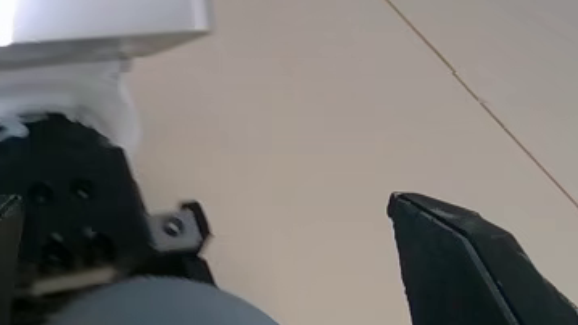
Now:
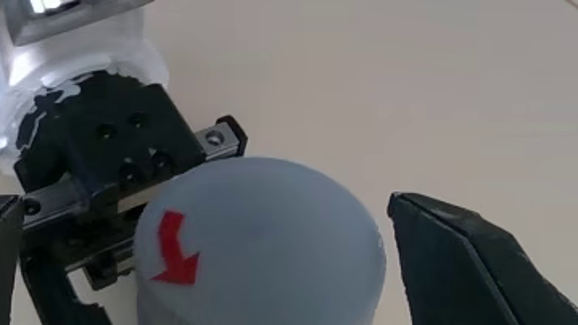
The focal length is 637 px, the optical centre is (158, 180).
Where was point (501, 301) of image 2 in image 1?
on the gripper
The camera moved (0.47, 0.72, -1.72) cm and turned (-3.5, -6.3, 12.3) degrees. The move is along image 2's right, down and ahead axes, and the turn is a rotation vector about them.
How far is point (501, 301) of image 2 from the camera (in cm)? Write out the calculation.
Same point in image 1: it moves with the camera, so can't triangulate
Depth ≈ 8.5 cm
